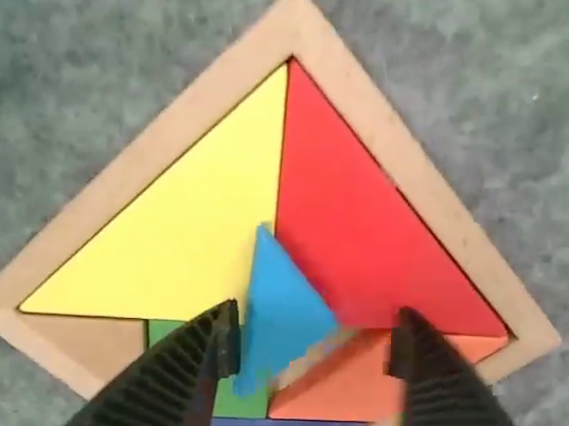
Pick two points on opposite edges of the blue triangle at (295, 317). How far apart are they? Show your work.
Real size ≈ 2.7 cm
Endpoints: (246, 310), (340, 324)
Size in the image = √((340 - 246)² + (324 - 310)²) = 95 px
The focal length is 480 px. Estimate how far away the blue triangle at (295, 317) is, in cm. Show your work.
Depth = focal length × real size / size in the image = 480 × 2.7 / 95 = 13.6 cm
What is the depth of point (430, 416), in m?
0.089
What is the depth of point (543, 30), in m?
0.119
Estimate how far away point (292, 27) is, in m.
0.110
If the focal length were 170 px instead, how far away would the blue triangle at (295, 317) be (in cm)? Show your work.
Depth = focal length × real size / size in the image = 170 × 2.7 / 95 = 4.8 cm
